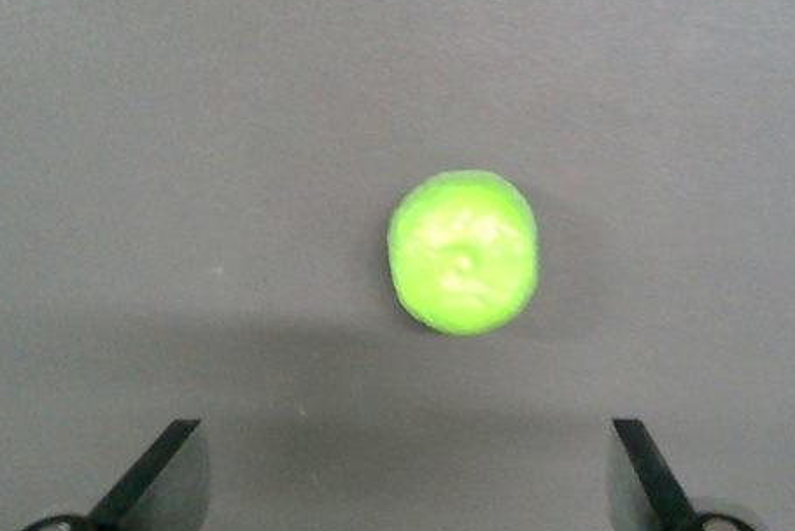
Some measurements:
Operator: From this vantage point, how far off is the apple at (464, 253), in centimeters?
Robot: The camera is 27.5 centimeters from the apple at (464, 253).
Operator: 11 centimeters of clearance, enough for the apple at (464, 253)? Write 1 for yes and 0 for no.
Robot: 1
